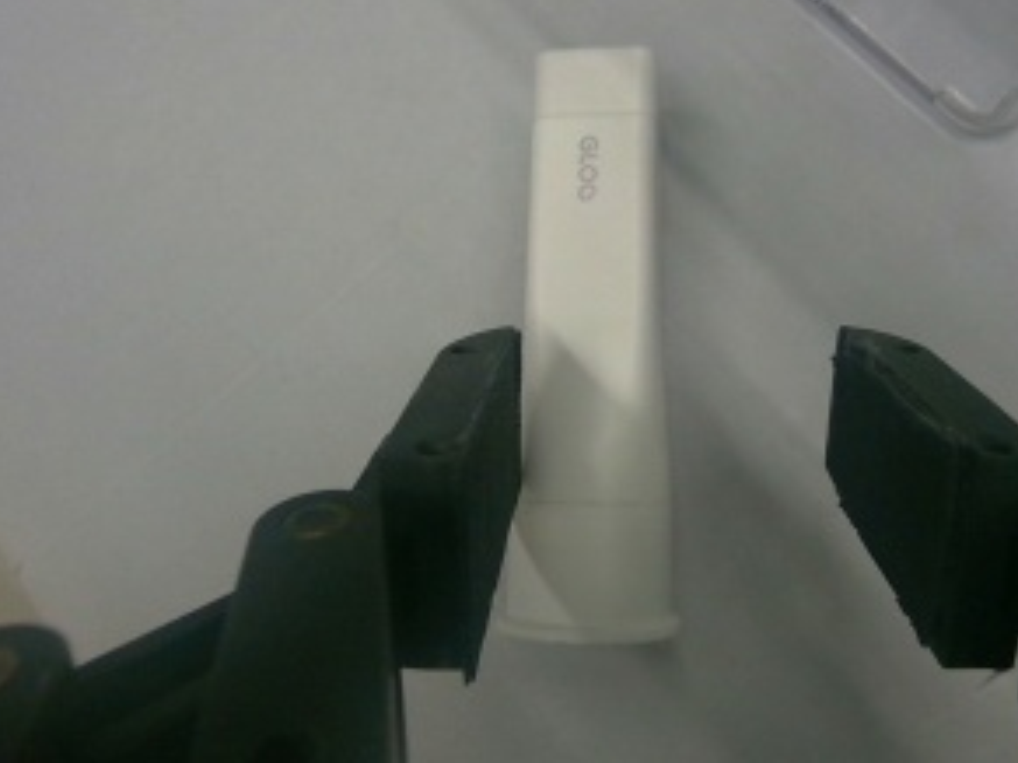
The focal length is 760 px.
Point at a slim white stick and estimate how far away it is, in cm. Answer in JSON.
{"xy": [596, 274], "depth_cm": 12.0}
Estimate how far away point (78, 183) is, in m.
0.151
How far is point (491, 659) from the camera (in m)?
0.128
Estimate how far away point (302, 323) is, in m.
0.141
